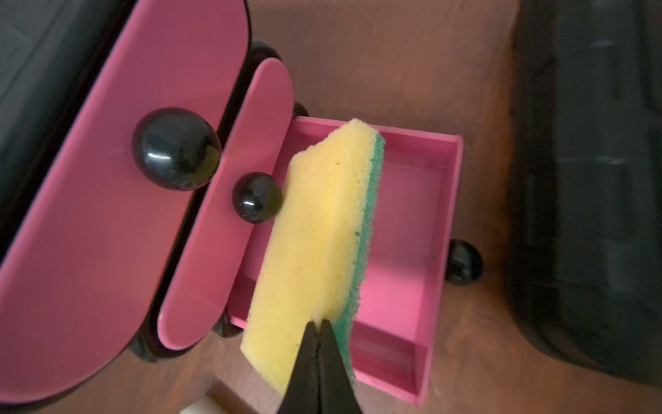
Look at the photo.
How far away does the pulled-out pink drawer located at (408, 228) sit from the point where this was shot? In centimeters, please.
20.2
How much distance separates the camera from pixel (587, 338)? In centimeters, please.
10.2
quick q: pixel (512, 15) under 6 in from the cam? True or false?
False.
